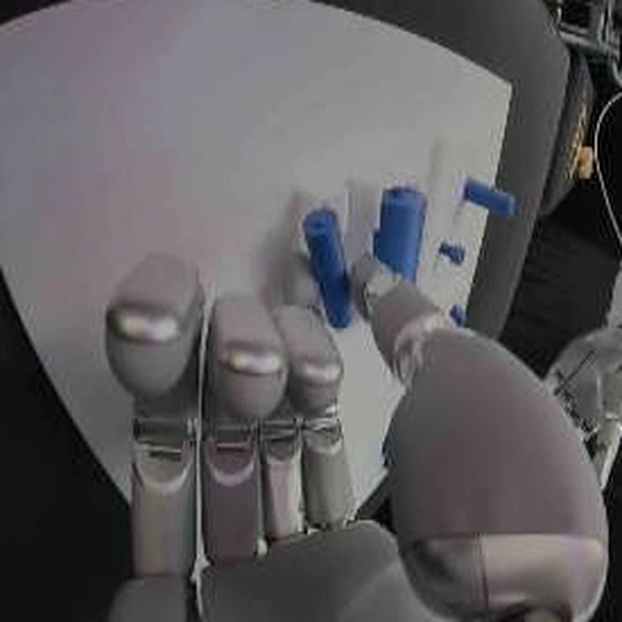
(1) How far back from the lens is the spot at 102,390? Give it in millimetres.
Solution: ~103 mm
(2) How far into the scene is the blue cylinder located at 399,225, counting from the camera? Give it in millimetres.
Solution: ~147 mm
(3) From the camera, how far is the spot at 340,148? Give it in millimetres.
Solution: ~142 mm
(4) Depth reading at the spot at 439,170? Give it in millimetres.
Solution: ~203 mm
(5) How far apart, point to point, are the blue cylinder located at 399,225 and the spot at 102,390? Give it in millimetres.
Solution: ~145 mm
(6) Depth estimate for the spot at 111,159, please. Give it in millimetres.
Solution: ~83 mm
(7) Which has the lower depth value, the spot at 89,396 or the spot at 534,111?
Solution: the spot at 89,396
